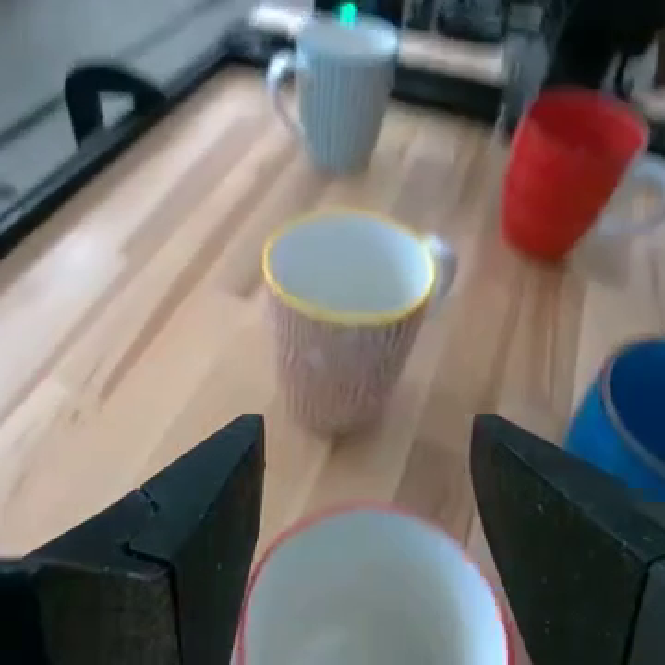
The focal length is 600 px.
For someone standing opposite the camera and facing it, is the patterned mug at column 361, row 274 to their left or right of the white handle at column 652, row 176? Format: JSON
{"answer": "right"}
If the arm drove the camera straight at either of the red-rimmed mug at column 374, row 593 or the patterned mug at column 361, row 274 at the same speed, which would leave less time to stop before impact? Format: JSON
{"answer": "the red-rimmed mug"}
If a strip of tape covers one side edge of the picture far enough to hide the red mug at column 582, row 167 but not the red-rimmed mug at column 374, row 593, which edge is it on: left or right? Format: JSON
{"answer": "right"}
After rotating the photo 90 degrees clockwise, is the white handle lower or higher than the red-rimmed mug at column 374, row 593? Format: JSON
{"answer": "lower"}
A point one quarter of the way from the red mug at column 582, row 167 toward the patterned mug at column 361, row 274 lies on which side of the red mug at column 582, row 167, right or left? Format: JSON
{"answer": "left"}
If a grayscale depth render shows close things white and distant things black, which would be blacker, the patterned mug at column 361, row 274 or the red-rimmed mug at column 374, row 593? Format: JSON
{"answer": "the patterned mug"}
